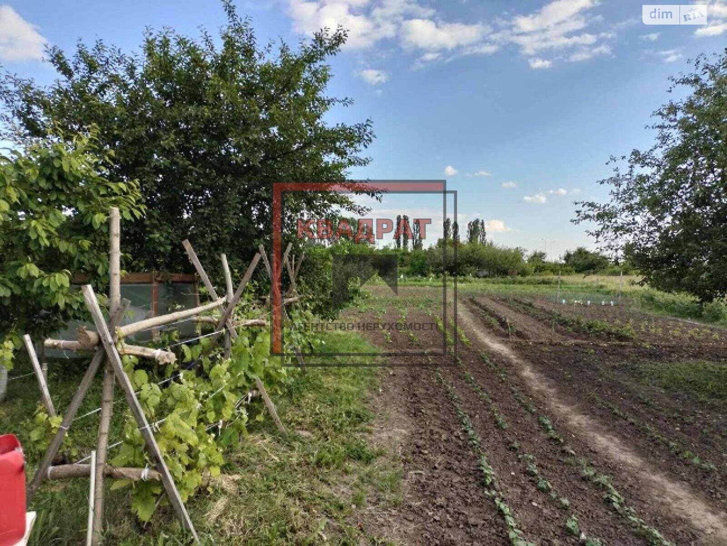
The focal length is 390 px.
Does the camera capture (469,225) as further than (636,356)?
Yes

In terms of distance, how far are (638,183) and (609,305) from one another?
11.1m

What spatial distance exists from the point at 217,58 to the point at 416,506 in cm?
620

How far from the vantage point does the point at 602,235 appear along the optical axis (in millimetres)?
6844

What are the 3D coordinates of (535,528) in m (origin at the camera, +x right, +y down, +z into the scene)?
(1.19, 1.77, 2.71)

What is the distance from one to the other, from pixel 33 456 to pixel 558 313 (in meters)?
13.7

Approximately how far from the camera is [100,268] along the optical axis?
154 inches

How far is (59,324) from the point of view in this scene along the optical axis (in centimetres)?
425

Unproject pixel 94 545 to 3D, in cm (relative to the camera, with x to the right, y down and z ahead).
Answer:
(-144, 146, 210)

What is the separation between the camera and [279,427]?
3795mm

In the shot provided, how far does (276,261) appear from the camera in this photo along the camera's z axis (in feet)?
19.8

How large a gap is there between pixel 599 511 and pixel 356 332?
6.99 metres

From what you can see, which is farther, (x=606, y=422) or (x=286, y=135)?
(x=286, y=135)

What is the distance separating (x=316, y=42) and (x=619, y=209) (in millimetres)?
5645

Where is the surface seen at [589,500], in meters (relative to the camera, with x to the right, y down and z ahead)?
(1.77, 1.78, 3.08)

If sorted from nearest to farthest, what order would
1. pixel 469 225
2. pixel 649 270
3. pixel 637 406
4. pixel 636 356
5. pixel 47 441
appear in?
pixel 47 441 < pixel 637 406 < pixel 649 270 < pixel 636 356 < pixel 469 225

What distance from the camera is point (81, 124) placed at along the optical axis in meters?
5.20

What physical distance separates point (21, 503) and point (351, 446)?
262 cm

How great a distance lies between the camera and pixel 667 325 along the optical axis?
1141 cm

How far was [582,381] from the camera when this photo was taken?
6.25 metres

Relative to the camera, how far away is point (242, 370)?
10.9 ft

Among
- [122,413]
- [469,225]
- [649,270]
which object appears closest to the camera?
[122,413]

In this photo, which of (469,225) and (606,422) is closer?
(606,422)
